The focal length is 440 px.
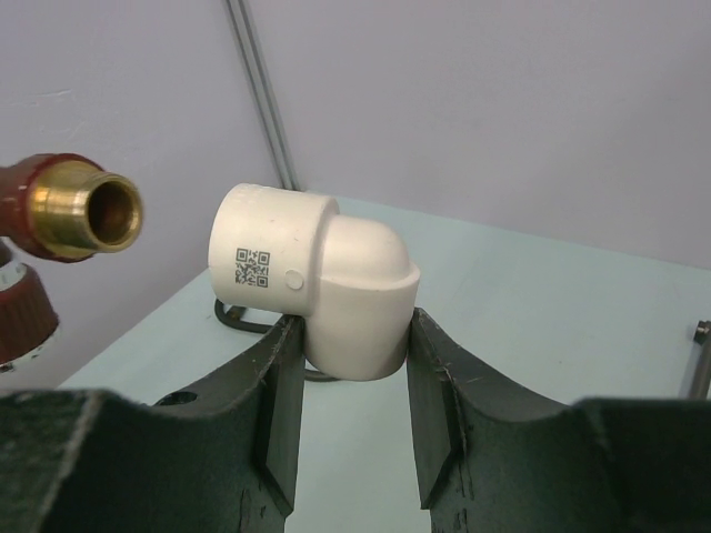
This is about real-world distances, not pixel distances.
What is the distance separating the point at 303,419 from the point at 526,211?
44.9 cm

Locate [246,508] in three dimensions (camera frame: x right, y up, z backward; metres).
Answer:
(-0.019, -0.040, -0.072)

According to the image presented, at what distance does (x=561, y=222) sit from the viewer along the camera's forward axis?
0.65 meters

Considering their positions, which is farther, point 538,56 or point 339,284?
point 538,56

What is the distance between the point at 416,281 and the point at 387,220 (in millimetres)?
679

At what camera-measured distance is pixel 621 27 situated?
467 mm

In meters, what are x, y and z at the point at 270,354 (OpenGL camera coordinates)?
(-0.021, -0.020, -0.101)

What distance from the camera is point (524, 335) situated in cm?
53.9

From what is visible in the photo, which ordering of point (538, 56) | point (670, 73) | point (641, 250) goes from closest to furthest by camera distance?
point (670, 73) < point (538, 56) < point (641, 250)

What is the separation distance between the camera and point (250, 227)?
0.12m

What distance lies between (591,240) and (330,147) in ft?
1.56

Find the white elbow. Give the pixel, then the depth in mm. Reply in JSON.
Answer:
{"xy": [317, 279], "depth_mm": 118}

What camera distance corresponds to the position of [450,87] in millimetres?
618

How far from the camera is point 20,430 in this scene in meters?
0.03

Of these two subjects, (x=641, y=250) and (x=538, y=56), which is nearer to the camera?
(x=538, y=56)

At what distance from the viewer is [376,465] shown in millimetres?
444

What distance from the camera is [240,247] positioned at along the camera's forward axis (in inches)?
4.52

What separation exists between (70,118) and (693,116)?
2.546 ft
